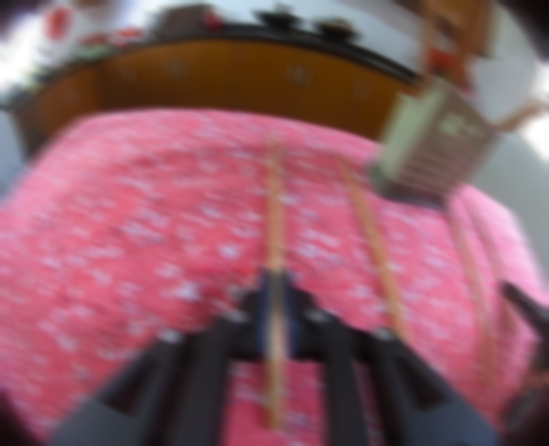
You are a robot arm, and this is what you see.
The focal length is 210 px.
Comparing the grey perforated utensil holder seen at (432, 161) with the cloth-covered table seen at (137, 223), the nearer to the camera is the cloth-covered table.
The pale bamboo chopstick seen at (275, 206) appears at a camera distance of 161 mm.
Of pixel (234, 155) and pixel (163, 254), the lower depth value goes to pixel (163, 254).
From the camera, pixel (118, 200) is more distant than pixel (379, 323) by 28 mm.
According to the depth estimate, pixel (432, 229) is 186 mm from the camera.
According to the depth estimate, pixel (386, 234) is 167 mm from the camera.
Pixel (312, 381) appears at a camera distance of 91 mm.
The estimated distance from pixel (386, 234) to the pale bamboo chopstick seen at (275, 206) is 101 mm.
